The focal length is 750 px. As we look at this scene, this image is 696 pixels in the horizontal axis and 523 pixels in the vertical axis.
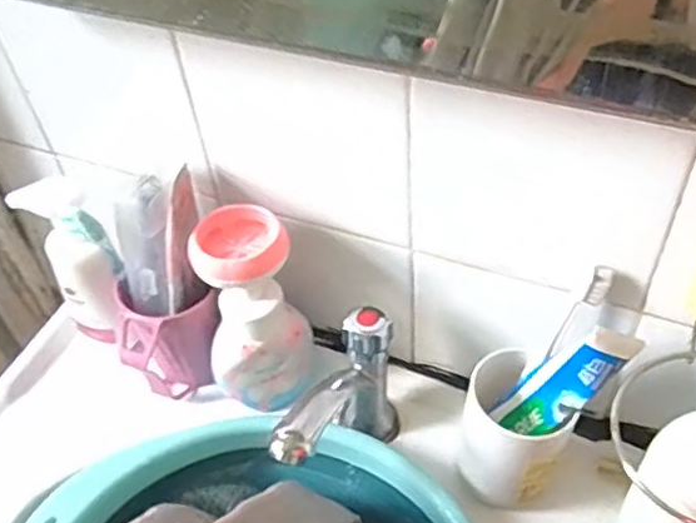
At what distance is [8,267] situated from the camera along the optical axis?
73.5 cm

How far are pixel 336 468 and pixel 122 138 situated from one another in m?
0.334

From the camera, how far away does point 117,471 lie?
1.711 feet

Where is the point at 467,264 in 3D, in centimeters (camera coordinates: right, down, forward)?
(8.2, 0.2, 51.2)

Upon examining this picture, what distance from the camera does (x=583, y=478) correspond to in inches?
21.40

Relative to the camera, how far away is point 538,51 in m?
0.587

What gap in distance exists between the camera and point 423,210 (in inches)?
19.33

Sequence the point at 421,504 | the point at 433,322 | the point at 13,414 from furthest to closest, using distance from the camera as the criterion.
the point at 13,414 → the point at 433,322 → the point at 421,504

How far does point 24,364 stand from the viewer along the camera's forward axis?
0.644 m

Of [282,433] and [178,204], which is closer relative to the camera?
[282,433]

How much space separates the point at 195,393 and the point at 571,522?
31.3 centimetres

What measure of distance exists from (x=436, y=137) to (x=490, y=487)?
0.243m

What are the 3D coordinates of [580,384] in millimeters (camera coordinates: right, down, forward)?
(146, 78, 467)

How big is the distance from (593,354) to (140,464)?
0.318 metres

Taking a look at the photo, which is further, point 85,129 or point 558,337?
point 85,129

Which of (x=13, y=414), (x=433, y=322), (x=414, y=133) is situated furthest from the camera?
(x=13, y=414)

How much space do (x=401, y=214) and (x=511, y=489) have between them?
20.2 centimetres

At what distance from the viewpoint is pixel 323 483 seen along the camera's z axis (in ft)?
1.845

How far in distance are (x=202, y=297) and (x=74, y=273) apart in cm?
10.7

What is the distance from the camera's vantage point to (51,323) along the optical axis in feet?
2.177

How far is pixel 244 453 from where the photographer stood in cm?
57.4

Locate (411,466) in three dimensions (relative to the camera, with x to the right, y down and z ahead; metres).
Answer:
(0.045, 0.146, 0.532)
